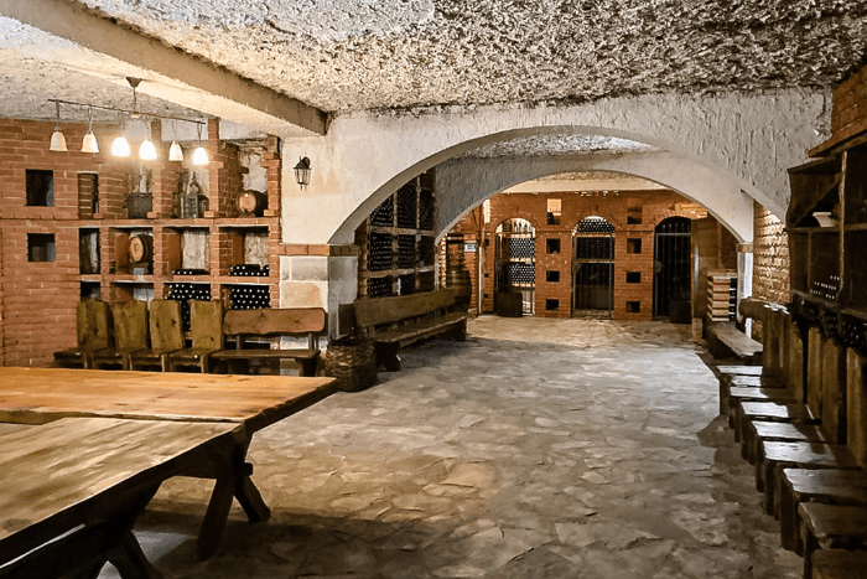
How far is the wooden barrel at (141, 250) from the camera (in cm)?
738.7
